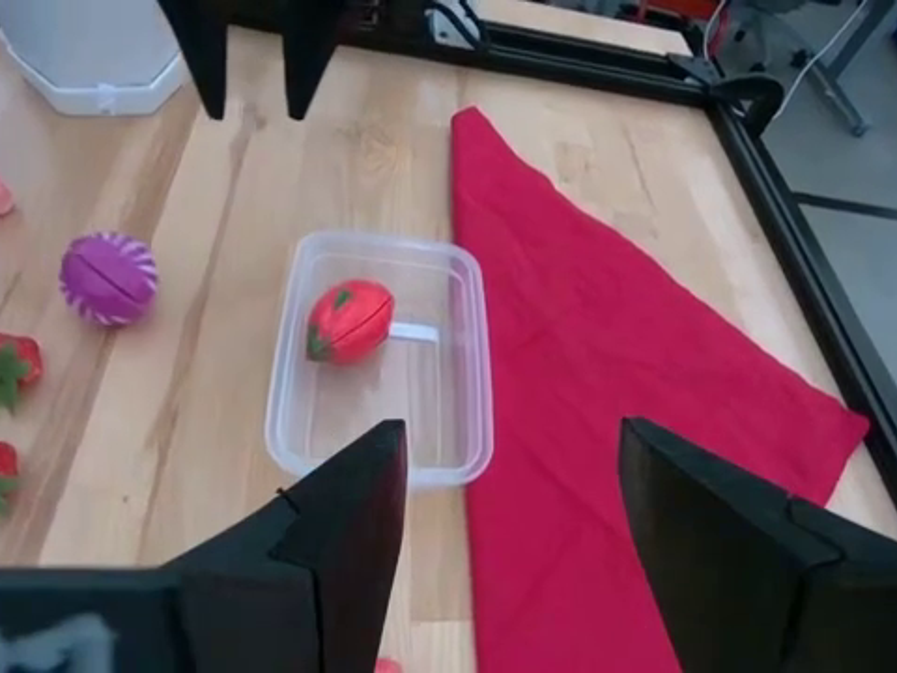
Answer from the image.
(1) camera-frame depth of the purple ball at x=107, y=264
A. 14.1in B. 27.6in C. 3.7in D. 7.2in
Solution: A
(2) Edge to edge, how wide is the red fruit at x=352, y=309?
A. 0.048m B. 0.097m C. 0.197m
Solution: A
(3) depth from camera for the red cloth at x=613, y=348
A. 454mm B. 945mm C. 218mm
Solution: A
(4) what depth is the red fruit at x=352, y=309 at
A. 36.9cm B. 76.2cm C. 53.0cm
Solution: A
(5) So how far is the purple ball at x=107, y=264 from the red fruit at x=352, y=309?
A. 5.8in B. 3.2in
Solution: A
